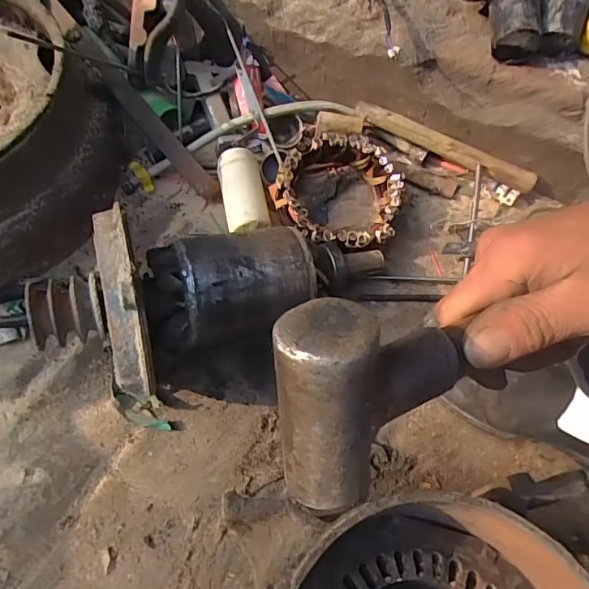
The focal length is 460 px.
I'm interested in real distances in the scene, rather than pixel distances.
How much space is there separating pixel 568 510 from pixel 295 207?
444 millimetres

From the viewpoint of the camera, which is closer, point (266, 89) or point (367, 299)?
point (367, 299)

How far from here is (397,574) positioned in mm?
292

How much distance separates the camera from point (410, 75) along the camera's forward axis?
1.967ft

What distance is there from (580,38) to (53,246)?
2.269 feet

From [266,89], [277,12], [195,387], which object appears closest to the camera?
[195,387]

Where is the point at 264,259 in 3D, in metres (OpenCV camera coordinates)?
(-0.030, -0.036, 0.463)

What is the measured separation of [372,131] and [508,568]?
577mm

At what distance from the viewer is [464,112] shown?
0.608 m

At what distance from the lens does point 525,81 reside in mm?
566

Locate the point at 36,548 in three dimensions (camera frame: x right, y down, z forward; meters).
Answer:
(-0.253, 0.250, 0.451)

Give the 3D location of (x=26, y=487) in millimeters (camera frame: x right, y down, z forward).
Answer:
(-278, 200, 476)

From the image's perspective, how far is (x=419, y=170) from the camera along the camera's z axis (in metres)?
0.672

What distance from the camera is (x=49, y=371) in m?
0.534

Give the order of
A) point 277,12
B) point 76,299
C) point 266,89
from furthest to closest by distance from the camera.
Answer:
point 266,89 → point 277,12 → point 76,299

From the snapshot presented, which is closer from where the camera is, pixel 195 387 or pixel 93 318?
pixel 93 318

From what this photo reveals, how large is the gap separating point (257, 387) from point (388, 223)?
0.846 feet

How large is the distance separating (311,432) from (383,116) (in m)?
0.571

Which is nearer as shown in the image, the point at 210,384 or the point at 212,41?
the point at 210,384

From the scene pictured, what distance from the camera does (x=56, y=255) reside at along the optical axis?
59.1 cm

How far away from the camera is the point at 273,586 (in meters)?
0.238

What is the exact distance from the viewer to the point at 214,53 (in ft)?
2.373

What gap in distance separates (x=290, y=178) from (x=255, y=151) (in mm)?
139
